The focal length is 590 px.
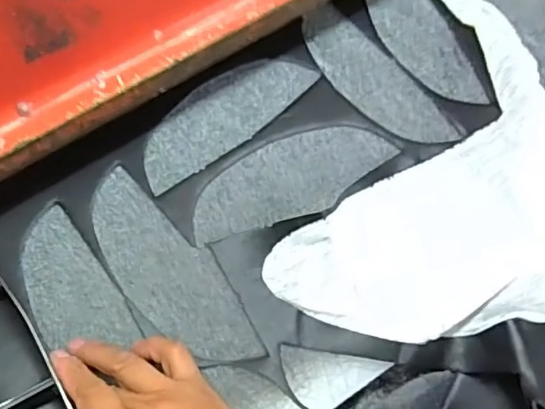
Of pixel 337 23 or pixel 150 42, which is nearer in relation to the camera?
pixel 150 42

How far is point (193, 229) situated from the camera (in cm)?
42.9

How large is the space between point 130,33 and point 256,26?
0.105 meters

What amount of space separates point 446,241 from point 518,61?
0.182m

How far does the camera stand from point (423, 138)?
499 mm

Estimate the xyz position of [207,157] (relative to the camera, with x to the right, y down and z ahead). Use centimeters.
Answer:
(-5.2, -3.6, 46.1)

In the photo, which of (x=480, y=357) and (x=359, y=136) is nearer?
(x=480, y=357)

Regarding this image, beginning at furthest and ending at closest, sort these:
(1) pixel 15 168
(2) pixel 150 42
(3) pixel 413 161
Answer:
(3) pixel 413 161
(2) pixel 150 42
(1) pixel 15 168

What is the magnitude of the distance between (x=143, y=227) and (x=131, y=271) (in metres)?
0.036

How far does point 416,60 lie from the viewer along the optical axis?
0.535 m

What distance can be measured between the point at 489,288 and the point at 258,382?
0.592 feet

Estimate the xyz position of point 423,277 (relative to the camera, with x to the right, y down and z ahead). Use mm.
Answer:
(103, 53, 440)

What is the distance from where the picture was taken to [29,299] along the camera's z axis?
15.01 inches

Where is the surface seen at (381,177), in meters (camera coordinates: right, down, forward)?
(0.080, -0.019, 0.474)

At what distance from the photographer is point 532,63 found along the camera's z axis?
0.545 m

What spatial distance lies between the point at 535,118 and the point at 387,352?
235mm

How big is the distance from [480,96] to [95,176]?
12.60 inches

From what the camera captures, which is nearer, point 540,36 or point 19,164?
point 19,164

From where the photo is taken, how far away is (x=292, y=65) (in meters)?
0.515

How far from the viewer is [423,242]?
453 millimetres

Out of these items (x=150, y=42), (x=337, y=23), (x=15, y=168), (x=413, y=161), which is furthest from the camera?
(x=337, y=23)

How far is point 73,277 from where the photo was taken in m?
0.398

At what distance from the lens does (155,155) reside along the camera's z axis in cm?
45.2
